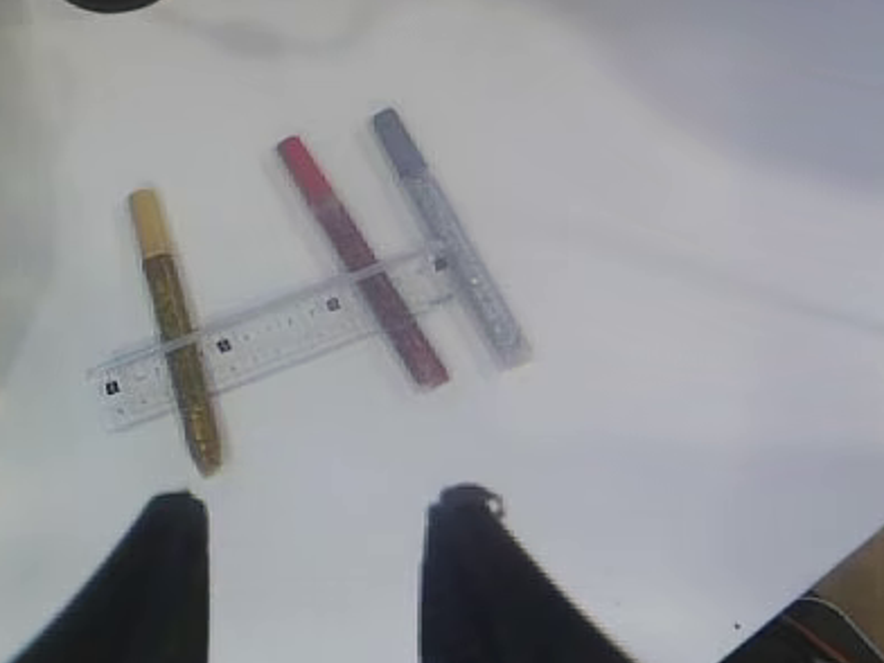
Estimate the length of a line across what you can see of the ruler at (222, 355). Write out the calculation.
Real size ≈ 16.3 cm
Opposite edges: (98, 400), (453, 273)
Apparent size = √((453 - 98)² + (400 - 273)²) = 377 px
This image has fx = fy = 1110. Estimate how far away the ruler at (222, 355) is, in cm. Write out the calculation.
Depth = focal length × real size / apparent size = 1110 × 16.3 / 377 = 48.0 cm
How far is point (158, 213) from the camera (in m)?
0.495
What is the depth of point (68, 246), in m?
0.497
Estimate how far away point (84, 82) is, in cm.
52.1
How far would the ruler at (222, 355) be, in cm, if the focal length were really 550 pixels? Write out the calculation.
Depth = focal length × real size / apparent size = 550 × 16.3 / 377 = 23.8 cm
